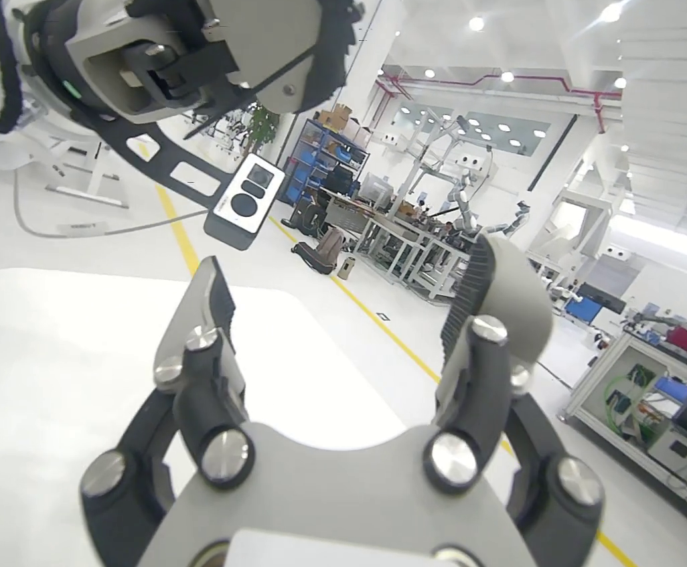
Does the gap between the lens and point (x=63, y=45) exceed 0.07 m? Write 1 for yes and 0 for no.
1
Is it more than 0.6 m from the camera to point (x=2, y=537)? Write 1 for yes and 0 for no.
0
If I drew a straight line from point (x=2, y=537) to point (x=37, y=172), how long would it be?
3.000 m
If you stretched a string from point (x=622, y=371) straight to point (x=417, y=308), how long would it be?
1.790 m
Is it more than 0.1 m from the camera to point (x=230, y=237)? Write 1 for yes and 0 for no.
1
Measure the straight-line distance from point (x=199, y=529) to point (x=63, y=45).
0.209 m
Distance of point (x=199, y=529) from the lens?
0.052 m
Measured from the camera, is point (x=417, y=308) farther than point (x=37, y=172)? Write 1 for yes and 0 for no.
1
